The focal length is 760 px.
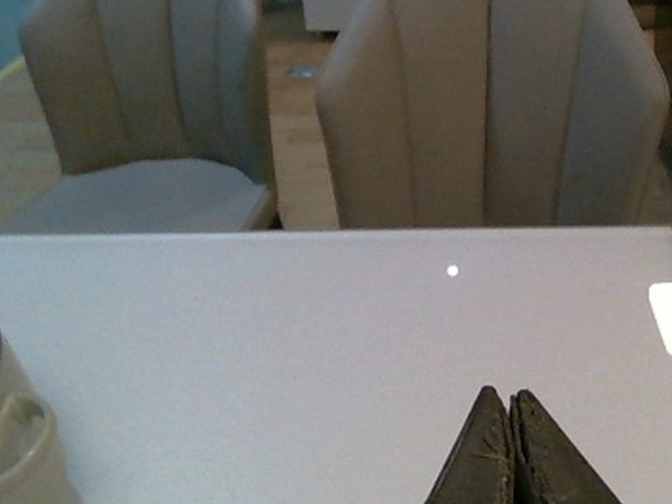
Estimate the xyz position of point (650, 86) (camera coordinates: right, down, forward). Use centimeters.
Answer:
(42.5, -22.5, 98.1)

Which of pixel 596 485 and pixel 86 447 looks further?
pixel 86 447

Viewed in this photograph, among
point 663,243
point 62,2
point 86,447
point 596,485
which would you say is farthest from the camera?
point 62,2

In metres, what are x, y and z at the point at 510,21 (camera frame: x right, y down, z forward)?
(0.245, -0.323, 1.041)

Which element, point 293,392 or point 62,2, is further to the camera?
point 62,2

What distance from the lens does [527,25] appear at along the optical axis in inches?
40.63

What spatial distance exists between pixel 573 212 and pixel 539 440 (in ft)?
3.637

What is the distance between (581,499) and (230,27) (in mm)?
1379

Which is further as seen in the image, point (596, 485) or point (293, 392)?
point (293, 392)

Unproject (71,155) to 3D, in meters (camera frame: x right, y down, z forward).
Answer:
(-0.522, -0.194, 1.604)

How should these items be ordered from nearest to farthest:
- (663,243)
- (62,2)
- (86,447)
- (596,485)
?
1. (596,485)
2. (86,447)
3. (663,243)
4. (62,2)

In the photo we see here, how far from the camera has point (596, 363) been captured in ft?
2.011

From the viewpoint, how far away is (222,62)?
1424 mm

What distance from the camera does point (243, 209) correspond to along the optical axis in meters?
1.480

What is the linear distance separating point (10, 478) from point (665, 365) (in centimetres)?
47.8

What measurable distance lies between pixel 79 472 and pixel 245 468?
0.115m

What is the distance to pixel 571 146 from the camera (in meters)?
1.083

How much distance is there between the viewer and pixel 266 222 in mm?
1535

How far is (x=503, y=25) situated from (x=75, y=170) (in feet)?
3.173

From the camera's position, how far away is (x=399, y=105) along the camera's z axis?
1086 mm

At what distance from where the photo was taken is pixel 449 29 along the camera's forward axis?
1.049 metres

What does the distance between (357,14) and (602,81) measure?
1.144 ft

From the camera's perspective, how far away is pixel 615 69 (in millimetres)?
990
